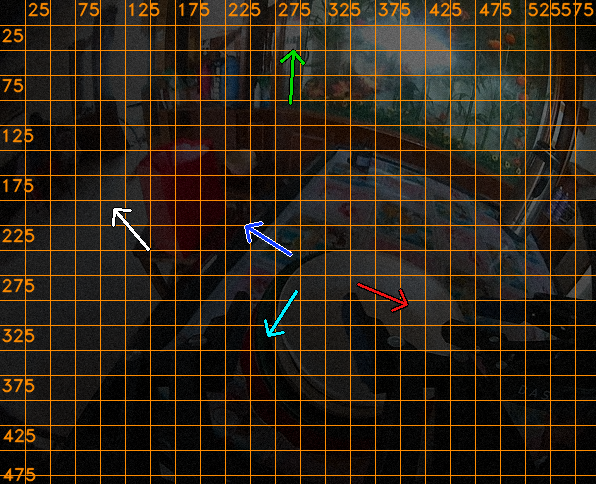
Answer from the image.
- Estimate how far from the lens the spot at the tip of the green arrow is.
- 1054 millimeters
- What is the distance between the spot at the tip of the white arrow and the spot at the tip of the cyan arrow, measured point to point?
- 2144 millimeters
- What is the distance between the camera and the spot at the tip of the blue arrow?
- 362 millimeters
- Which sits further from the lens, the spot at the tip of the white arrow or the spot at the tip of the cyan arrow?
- the spot at the tip of the white arrow
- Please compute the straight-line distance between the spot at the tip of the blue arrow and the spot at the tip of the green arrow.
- 1349 millimeters
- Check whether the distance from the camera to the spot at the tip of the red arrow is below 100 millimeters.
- no
